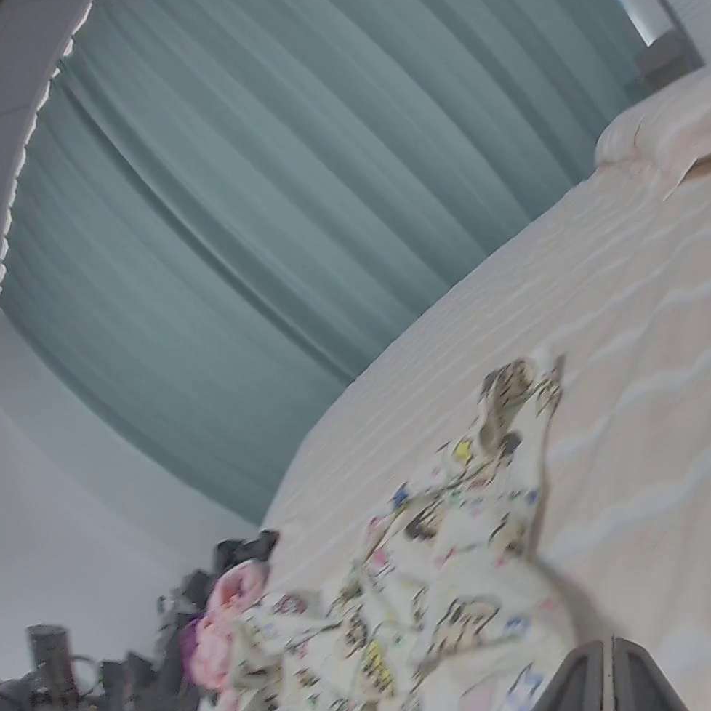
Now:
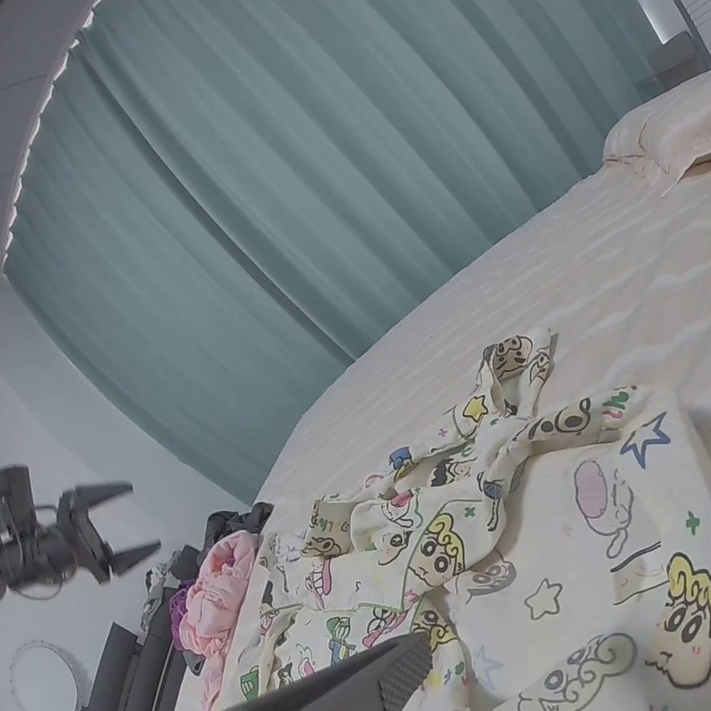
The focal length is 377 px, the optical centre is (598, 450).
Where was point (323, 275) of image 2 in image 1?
[317, 294]
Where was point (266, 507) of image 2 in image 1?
[272, 535]
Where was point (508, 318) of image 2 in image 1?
[508, 336]
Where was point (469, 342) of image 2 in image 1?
[469, 363]
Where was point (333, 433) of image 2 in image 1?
[334, 459]
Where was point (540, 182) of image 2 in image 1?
[532, 190]
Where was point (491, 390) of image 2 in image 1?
[496, 422]
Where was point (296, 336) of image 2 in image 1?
[293, 357]
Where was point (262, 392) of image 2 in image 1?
[262, 415]
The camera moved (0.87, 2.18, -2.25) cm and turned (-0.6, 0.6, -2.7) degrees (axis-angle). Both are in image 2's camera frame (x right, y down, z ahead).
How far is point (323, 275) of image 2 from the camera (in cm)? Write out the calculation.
In image 1: (317, 294)
Lens distortion: too large to triangulate
Estimated depth: about 123.3 cm
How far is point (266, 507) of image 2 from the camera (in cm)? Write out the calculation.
In image 1: (272, 535)
Lens distortion: too large to triangulate
Estimated depth: about 70.8 cm
